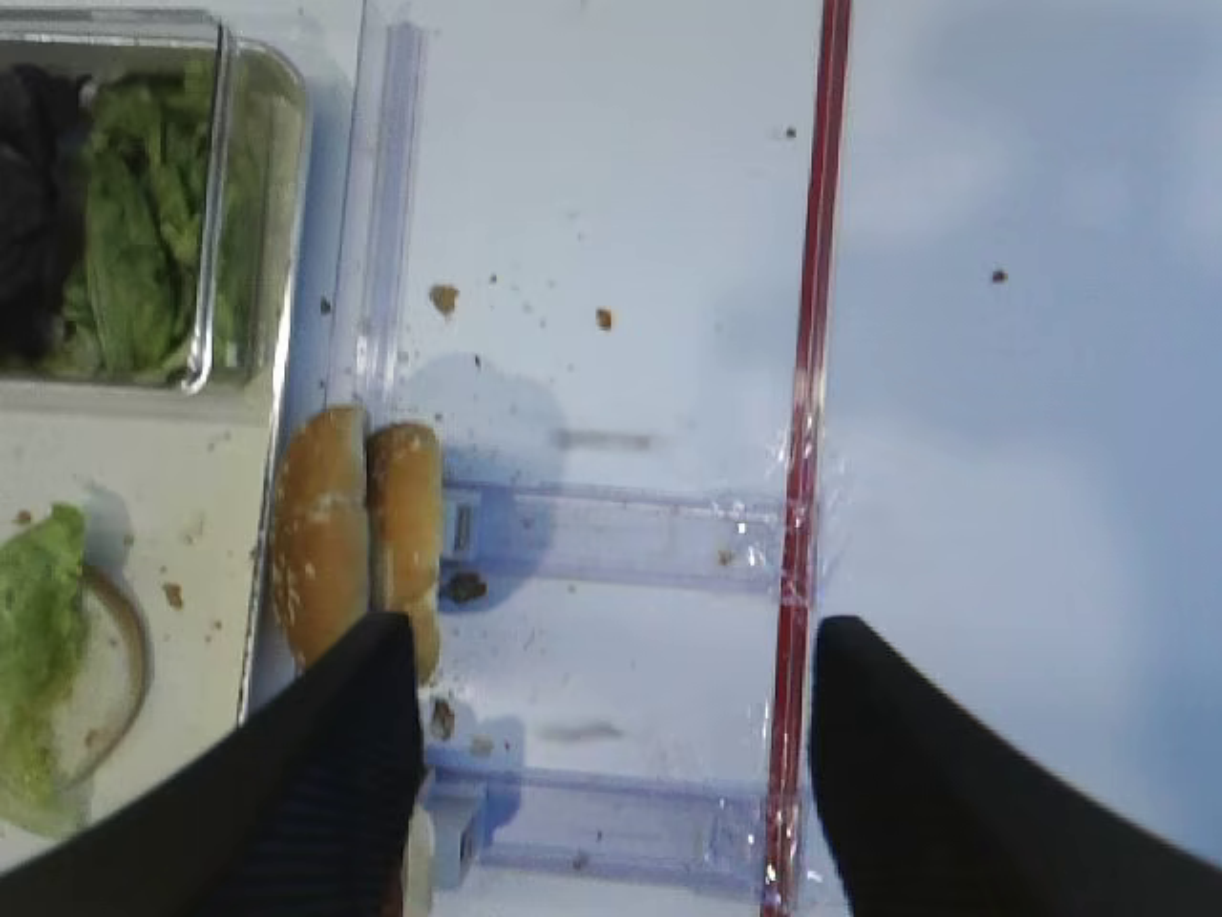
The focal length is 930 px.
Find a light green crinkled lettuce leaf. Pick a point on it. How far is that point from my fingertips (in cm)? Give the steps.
Where the fingertips would meet: at (614, 687), depth ≈ 11.9 cm
Light green crinkled lettuce leaf: at (44, 631), depth ≈ 33.2 cm
Forward = object depth − fingertip depth = 33.2 − 11.9 = 21.3 cm
Right of the fingertips ≈ -20.2 cm
Down from the fingertips ≈ 3.8 cm
Distance = √(forward² + right² + down²) = √(21.3² + (-20.2)² + 3.8²) = 29.6 cm
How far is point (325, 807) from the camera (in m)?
0.093
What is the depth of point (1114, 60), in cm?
35.5
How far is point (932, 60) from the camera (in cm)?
35.8
